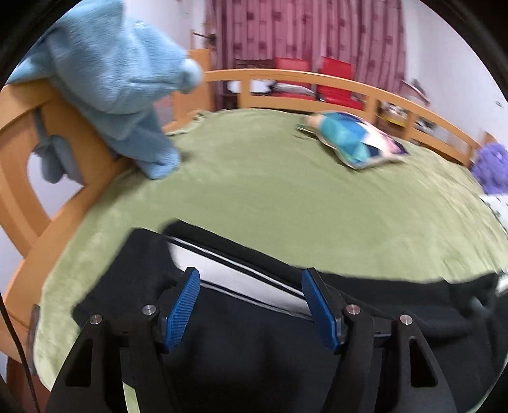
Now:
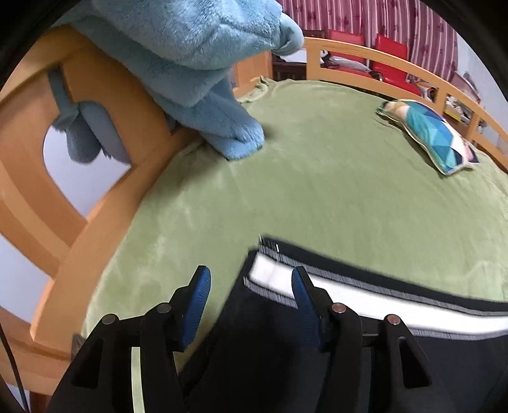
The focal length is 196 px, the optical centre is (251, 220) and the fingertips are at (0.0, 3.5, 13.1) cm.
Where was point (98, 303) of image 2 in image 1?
[52, 277]
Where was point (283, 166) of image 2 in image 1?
[189, 180]
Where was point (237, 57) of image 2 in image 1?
[146, 102]
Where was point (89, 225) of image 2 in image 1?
[52, 223]
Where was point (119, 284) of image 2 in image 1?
[67, 263]
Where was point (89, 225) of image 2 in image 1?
[53, 223]
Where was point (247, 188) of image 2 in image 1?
[158, 197]
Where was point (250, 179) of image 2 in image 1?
[162, 192]
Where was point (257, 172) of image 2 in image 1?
[168, 186]
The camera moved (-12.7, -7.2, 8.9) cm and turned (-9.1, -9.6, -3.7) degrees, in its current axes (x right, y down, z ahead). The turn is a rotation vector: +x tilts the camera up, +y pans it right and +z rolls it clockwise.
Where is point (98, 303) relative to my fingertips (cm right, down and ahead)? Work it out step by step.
In image 1: (52, 277)
Lens distortion: large, but it has little effect on this depth
Without the rotation = (52, 277) rotated by (9.1, 9.6, 3.7) degrees = (112, 229)
Shift in y = 229 − 303 = -74 px
Pixels from centre = 229 − 220 = 9 px
Depth = (focal length × move down − pixels from centre × move ahead) / shift = (196 × (-7.2) − 9 × 8.9) / (-74) = (-1411.2 − 80.1) / (-74) = -1491.3 / (-74) = 20.2 cm
Right of the camera ≈ -22.5 cm
Down from the camera ≈ 12.2 cm
Offset = (right, down, depth) − fingertips = (-22.5, 12.2, 20.2) − (0.0, 3.5, 13.1) = (-22.5, 8.7, 7.1) cm
Between the fingers? no
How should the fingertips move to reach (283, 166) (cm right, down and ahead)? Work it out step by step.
In image 1: (189, 180)
Lens distortion: too large to triangulate
Depth ≈ 35.3 cm
Right of the camera ≈ 6.0 cm
Down from the camera ≈ -10.2 cm
Offset = (right, down, depth) − fingertips = (6.0, -10.2, 35.3) − (0.0, 3.5, 13.1) = (6.0, -13.7, 22.2) cm
Between the fingers? no
